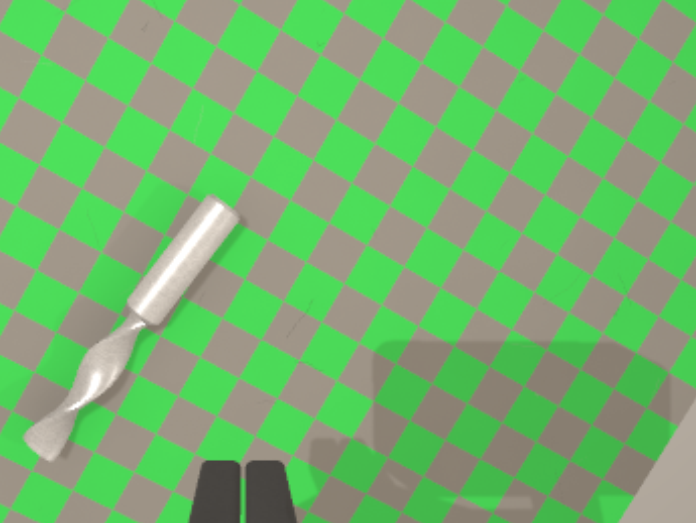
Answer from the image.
Checking: how far is the point at <422, 25> from my camera right now? Roughly is fine.
Answer:
195 mm
What distance separates the point at <212, 324> from the camera? Roughly is fine.
Answer:
189 mm
how far away is the point at <620, 425> from the camera in this shot
Roughly is fine.
Answer:
232 mm
Report the depth value at the point at <329, 281>. Roughly is fine.
Answer:
198 mm
